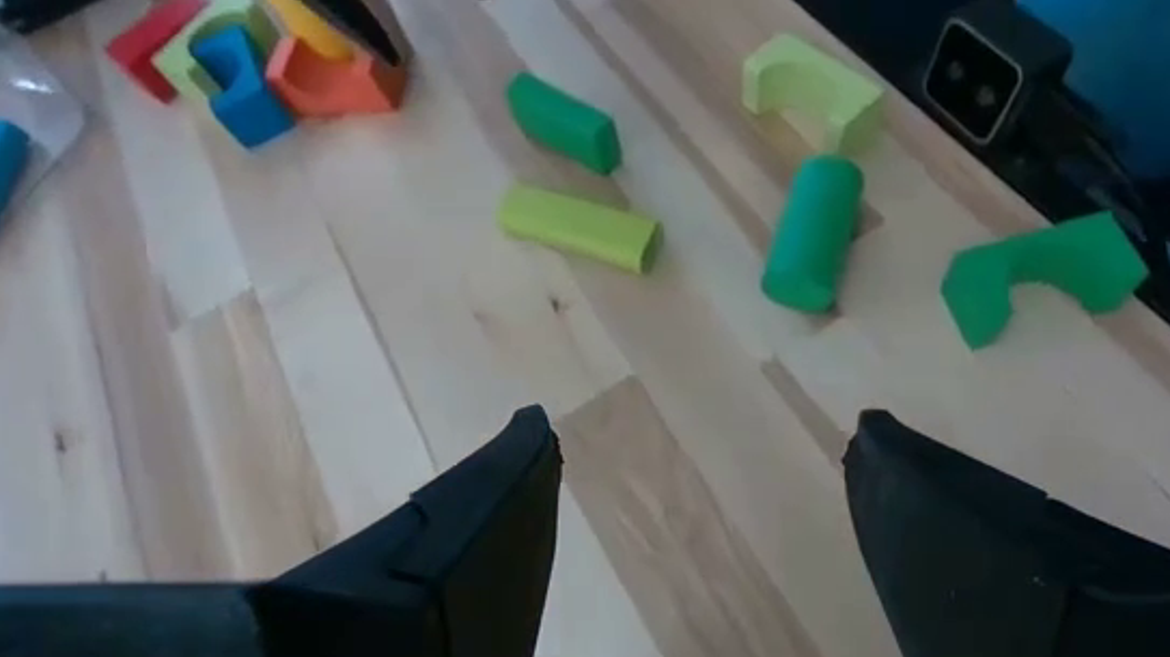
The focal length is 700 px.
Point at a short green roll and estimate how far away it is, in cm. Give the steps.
Pixel: (567, 121)
Endpoints: (508, 94), (622, 155)
Size in the image = sqrt((622 - 508)**2 + (155 - 94)**2) = 129 px
True size ~ 6.3 cm
Distance from the camera = focal length * true size / size in the image = 700 * 6.3 / 129 = 34.2 cm
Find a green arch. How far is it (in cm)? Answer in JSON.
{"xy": [1043, 272], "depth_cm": 27.2}
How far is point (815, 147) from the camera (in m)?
0.330
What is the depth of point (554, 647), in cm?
24.6
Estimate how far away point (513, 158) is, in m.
0.352
